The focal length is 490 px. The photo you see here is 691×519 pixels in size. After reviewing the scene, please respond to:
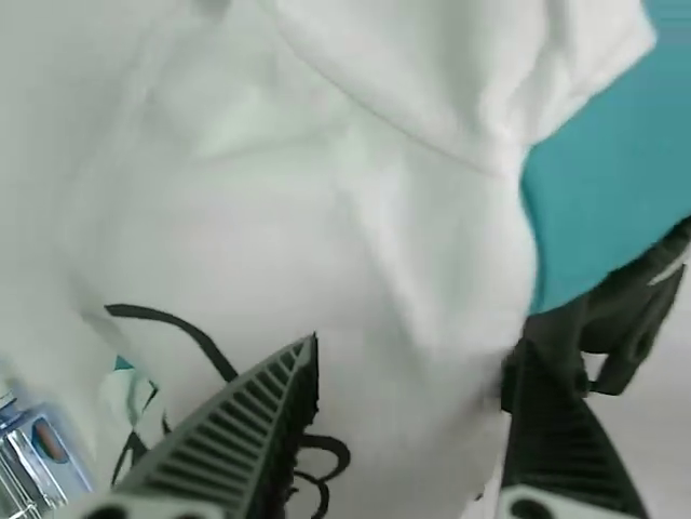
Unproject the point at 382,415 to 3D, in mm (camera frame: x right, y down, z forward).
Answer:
(9, 39, 123)

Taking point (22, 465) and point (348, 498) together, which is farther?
point (22, 465)

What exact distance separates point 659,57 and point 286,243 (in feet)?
0.303

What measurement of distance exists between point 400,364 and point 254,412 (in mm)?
38

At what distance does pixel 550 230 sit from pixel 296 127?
68 millimetres

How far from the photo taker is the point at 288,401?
3.98 inches

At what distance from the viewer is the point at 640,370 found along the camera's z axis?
19.1 centimetres

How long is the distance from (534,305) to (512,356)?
1.4cm

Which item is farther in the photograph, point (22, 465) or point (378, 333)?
point (22, 465)

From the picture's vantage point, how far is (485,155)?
0.353 ft

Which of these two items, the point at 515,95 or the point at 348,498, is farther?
the point at 348,498

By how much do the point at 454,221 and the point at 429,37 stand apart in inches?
1.73

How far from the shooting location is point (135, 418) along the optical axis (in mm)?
227

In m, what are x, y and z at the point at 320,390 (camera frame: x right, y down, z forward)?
(-0.007, 0.033, 0.122)

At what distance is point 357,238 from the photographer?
0.117m

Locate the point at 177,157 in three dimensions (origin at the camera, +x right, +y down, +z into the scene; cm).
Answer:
(-4.8, -2.9, 14.0)

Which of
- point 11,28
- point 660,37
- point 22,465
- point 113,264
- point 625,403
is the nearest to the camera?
point 660,37

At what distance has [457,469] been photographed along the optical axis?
0.436 ft

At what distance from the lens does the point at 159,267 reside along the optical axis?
0.125 metres

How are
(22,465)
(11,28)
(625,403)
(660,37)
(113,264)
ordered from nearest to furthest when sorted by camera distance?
(660,37)
(113,264)
(625,403)
(11,28)
(22,465)

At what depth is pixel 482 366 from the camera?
116 mm

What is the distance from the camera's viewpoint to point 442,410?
120mm

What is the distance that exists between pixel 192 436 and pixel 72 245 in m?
0.091
